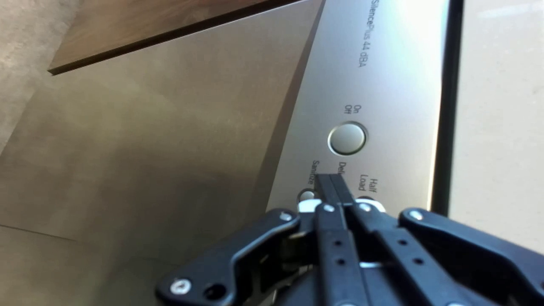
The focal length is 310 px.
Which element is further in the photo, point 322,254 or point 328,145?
point 328,145

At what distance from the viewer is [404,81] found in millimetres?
190

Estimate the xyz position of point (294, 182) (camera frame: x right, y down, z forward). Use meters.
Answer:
(0.013, 0.018, 0.203)

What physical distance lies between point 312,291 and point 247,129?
0.616ft

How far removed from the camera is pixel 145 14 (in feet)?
1.437

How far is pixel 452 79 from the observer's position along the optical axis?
7.09 inches

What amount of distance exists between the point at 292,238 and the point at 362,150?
8.9 cm

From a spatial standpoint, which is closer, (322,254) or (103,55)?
(322,254)

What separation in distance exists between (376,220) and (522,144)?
0.092 m

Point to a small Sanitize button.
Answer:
[307, 195]

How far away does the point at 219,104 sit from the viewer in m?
0.290

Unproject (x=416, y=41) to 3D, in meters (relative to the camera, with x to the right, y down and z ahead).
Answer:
(0.090, -0.072, 0.197)

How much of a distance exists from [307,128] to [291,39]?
0.324 ft

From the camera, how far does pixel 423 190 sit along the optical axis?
16.1 cm

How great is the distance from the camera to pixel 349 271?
0.274 ft

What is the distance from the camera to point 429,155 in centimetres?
16.7

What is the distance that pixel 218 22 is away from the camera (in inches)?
13.16

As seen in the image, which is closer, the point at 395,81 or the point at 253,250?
the point at 253,250
